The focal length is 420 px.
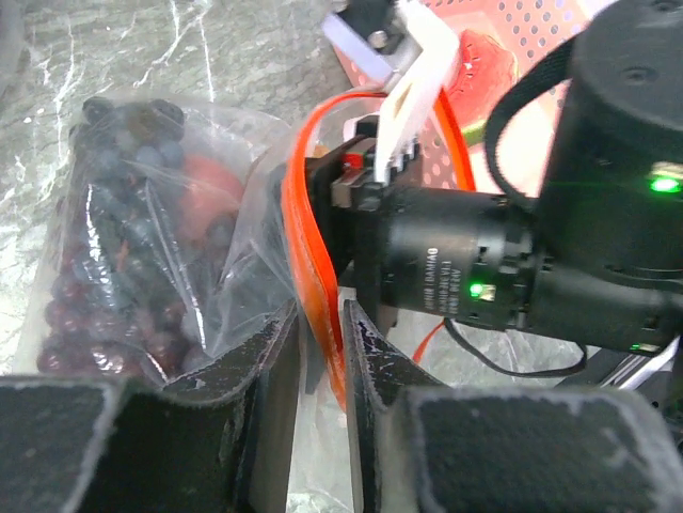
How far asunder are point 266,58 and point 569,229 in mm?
313

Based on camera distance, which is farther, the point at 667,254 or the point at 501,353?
the point at 501,353

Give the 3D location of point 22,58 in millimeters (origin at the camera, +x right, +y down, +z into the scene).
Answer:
(-230, -145, 300)

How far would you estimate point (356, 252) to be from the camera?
16.7 centimetres

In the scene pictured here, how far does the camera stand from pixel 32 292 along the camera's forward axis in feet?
0.86

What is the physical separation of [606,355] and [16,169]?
0.49 meters

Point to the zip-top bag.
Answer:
(229,266)

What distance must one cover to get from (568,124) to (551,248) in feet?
0.17

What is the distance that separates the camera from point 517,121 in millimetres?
415

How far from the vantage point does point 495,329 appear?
0.574 feet

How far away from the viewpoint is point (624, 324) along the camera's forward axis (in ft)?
0.48

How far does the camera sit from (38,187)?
279mm

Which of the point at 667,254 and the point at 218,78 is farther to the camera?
the point at 218,78

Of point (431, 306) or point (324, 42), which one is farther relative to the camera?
point (324, 42)

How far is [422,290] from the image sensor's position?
0.17 metres

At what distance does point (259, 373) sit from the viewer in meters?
0.08

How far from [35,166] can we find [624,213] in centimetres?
33.6

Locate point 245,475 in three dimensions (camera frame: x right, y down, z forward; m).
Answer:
(-0.015, 0.035, 0.068)
